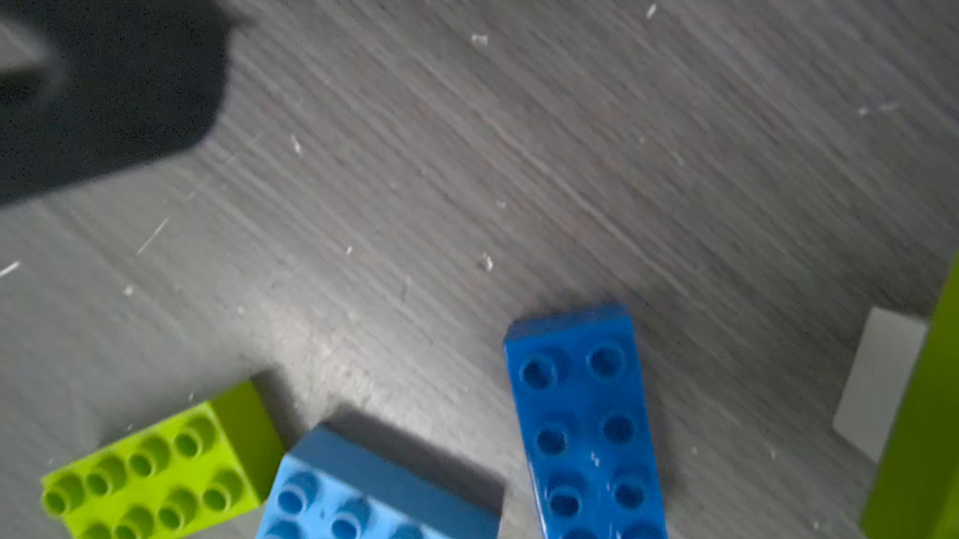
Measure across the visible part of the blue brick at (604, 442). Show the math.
Actual size ≈ 3.0 cm
Endpoints: (527, 456), (650, 435)
Apparent size = √((650 − 527)² + (456 − 435)²) = 125 px
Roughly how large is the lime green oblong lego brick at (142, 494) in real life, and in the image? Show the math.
Actual size ≈ 6.7 cm
Endpoints: (67, 529), (275, 433)
Apparent size = √((275 − 67)² + (529 − 433)²) = 229 px
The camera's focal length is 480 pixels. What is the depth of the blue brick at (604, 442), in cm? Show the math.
Distance from the camera = focal length × actual size ÷ apparent size = 480 × 3.0 ÷ 125 = 11.5 cm
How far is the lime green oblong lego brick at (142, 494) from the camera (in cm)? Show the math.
Distance from the camera = focal length × actual size ÷ apparent size = 480 × 6.7 ÷ 229 = 14.0 cm
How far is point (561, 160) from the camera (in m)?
0.12
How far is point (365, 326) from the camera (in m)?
0.14
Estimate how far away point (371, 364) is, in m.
0.14
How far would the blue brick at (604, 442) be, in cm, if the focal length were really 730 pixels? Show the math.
Distance from the camera = focal length × actual size ÷ apparent size = 730 × 3.0 ÷ 125 = 17.5 cm
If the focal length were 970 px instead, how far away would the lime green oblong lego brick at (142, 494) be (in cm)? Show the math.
Distance from the camera = focal length × actual size ÷ apparent size = 970 × 6.7 ÷ 229 = 28.4 cm
